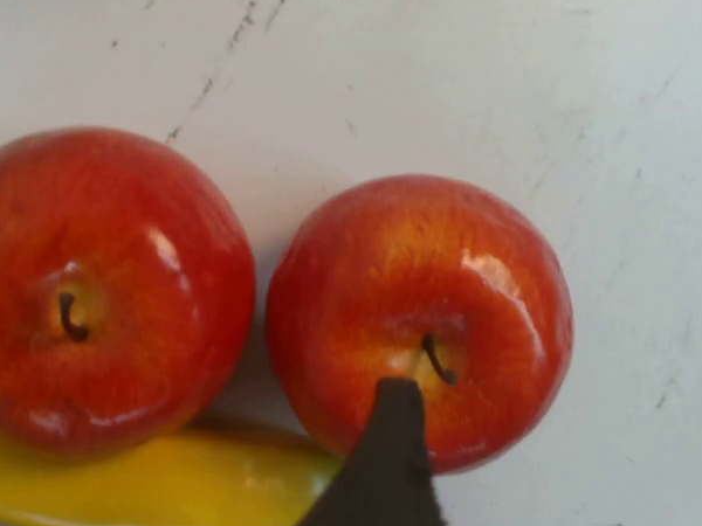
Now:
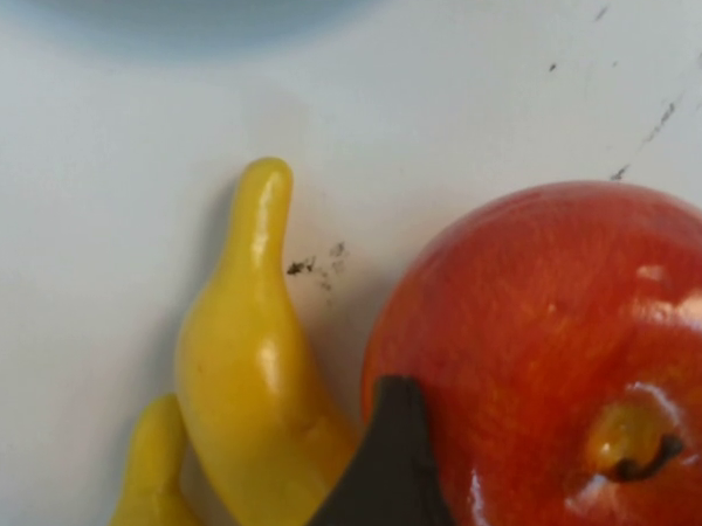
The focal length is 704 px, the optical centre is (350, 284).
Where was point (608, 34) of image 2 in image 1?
[157, 20]
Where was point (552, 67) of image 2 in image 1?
[114, 43]
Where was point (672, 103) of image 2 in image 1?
[210, 78]
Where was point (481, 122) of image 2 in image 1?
[60, 84]
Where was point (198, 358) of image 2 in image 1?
out of view
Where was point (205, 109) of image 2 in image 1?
out of view
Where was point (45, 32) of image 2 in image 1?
out of view
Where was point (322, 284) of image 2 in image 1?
out of view
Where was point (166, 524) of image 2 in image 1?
out of view
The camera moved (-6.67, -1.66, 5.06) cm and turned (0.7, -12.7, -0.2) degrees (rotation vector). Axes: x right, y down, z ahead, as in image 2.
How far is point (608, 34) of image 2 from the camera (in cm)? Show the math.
In image 1: (157, 20)
Lens distortion: small
Without the rotation = (157, 20) rotated by (-0.7, 12.7, 0.2) degrees = (319, 38)
Parallax in x = 319 - 608 = -289 px
Pixels from centre = 319 - 350 = -31 px
Depth = (focal length × move right - pixels from centre × move ahead) / parallax = (704 × (-6.67) - (-31) × 5.06) / (-289) = (-4695.68 - (-156.86)) / (-289) = -4538.82 / (-289) = 15.7 cm
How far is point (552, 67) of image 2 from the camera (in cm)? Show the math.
In image 1: (114, 43)
Lens distortion: small
Without the rotation = (114, 43) rotated by (-0.7, 12.7, 0.2) degrees = (279, 63)
Parallax in x = 279 - 552 = -273 px
Pixels from centre = 279 - 350 = -71 px
Depth = (focal length × move right - pixels from centre × move ahead) / parallax = (704 × (-6.67) - (-71) × 5.06) / (-273) = (-4695.68 - (-359.26)) / (-273) = -4336.42 / (-273) = 15.9 cm
